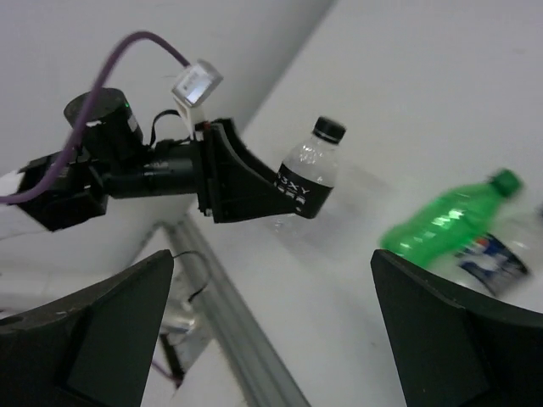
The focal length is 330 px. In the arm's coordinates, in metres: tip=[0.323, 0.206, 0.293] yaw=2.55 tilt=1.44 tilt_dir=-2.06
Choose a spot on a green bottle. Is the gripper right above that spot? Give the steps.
Green bottle: at (459, 215)
Where the gripper would land: (457, 346)
Offset right in the picture: about 0.048 m
Offset up in the picture: about 0.125 m
Picture right, in the arm's axes = (cos(yaw), sin(yaw)) = (cos(2.55), sin(2.55)) = (-0.830, 0.558)
Picture up, in the arm's axes = (-sin(yaw), cos(yaw)) = (-0.558, -0.830)
Move = offset right * picture right + offset up * picture up = 0.048 * (-0.830, 0.558) + 0.125 * (-0.558, -0.830) = (-0.110, -0.077) m
New position = tip + move = (0.323, 0.206) + (-0.110, -0.077) = (0.213, 0.129) m
Length of the move = sqrt((-0.110)^2 + (-0.077)^2) = 0.134 m
Lined up (within 0.02 m)? 0.134 >= 0.02, so no
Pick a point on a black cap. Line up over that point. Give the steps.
Black cap: at (328, 131)
Where the gripper would land: (457, 346)
Offset right in the picture: about -0.027 m
Offset up in the picture: about 0.193 m
Picture right, in the arm's axes = (cos(yaw), sin(yaw)) = (cos(2.55), sin(2.55)) = (-0.830, 0.558)
Picture up, in the arm's axes = (-sin(yaw), cos(yaw)) = (-0.558, -0.830)
Move = offset right * picture right + offset up * picture up = -0.027 * (-0.830, 0.558) + 0.193 * (-0.558, -0.830) = (-0.085, -0.175) m
New position = tip + move = (0.323, 0.206) + (-0.085, -0.175) = (0.238, 0.031) m
Length of the move = sqrt((-0.085)^2 + (-0.175)^2) = 0.195 m
Lined up already (within 0.02 m)? 0.195 >= 0.02, so no
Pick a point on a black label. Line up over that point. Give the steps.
Black label: at (310, 195)
Where the gripper would land: (457, 346)
Offset right in the picture: about -0.070 m
Offset up in the picture: about 0.141 m
Picture right, in the arm's axes = (cos(yaw), sin(yaw)) = (cos(2.55), sin(2.55)) = (-0.830, 0.558)
Picture up, in the arm's axes = (-sin(yaw), cos(yaw)) = (-0.558, -0.830)
Move = offset right * picture right + offset up * picture up = -0.070 * (-0.830, 0.558) + 0.141 * (-0.558, -0.830) = (-0.021, -0.156) m
New position = tip + move = (0.323, 0.206) + (-0.021, -0.156) = (0.302, 0.050) m
Length of the move = sqrt((-0.021)^2 + (-0.156)^2) = 0.157 m
Lined up already (within 0.02 m)? 0.157 >= 0.02, so no
